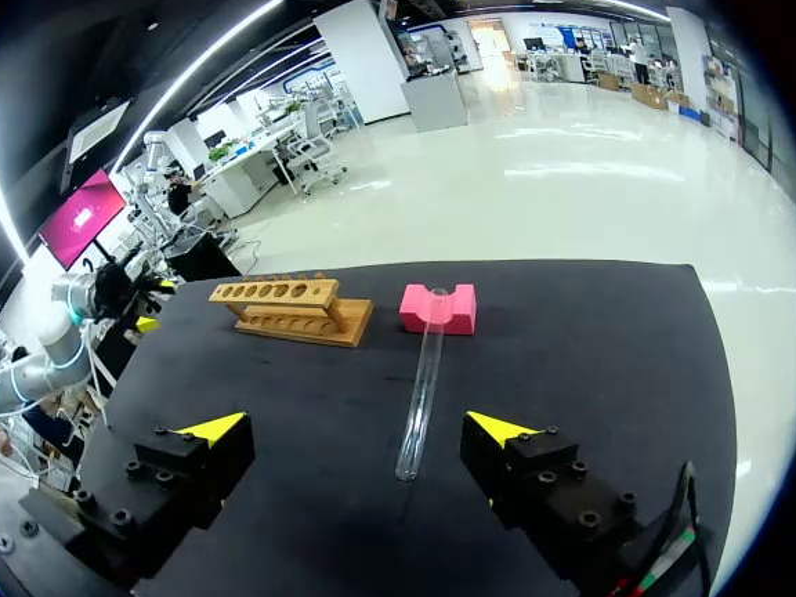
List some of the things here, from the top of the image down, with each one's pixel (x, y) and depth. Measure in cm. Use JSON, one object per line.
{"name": "office chair", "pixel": [311, 156], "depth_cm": 281.1}
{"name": "white desk", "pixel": [237, 184], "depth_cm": 340.8}
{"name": "white cabinet", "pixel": [237, 188], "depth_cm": 342.7}
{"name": "pink block", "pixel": [459, 310], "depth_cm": 28.8}
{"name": "wooden test tube rack", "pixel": [303, 310], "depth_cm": 41.9}
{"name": "clear glass test tube", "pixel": [420, 405], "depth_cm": 27.8}

